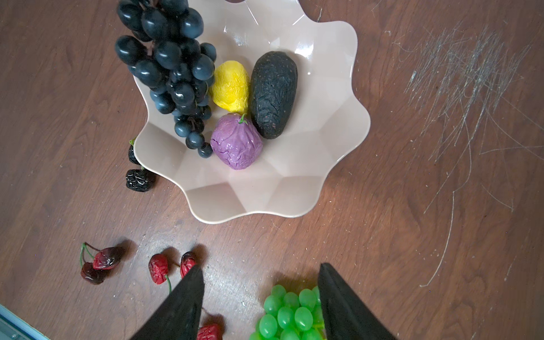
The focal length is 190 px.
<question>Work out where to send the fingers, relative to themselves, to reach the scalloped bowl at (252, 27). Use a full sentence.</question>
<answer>In the end effector's own frame, reaching the scalloped bowl at (252, 27) takes a move of 0.9 cm to the left, 12.4 cm up and 22.3 cm forward.</answer>
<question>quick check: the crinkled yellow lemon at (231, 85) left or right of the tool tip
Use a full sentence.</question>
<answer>To center on the crinkled yellow lemon at (231, 85), the arm must translate left.</answer>
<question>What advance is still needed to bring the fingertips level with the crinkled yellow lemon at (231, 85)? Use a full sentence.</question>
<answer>To be level with the crinkled yellow lemon at (231, 85), the gripper must still advance 16.8 cm.</answer>
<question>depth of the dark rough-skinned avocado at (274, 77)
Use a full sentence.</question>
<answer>In this image, the depth of the dark rough-skinned avocado at (274, 77) is roughly 20.3 cm.</answer>
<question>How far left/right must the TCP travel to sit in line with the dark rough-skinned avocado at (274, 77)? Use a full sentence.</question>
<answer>With respect to the gripper tips, the lateral displacement of the dark rough-skinned avocado at (274, 77) is 1.6 cm to the right.</answer>
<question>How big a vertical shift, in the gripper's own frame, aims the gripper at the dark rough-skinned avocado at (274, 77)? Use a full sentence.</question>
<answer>In the gripper frame, the dark rough-skinned avocado at (274, 77)'s up/down displacement from the approach line is 7.5 cm up.</answer>
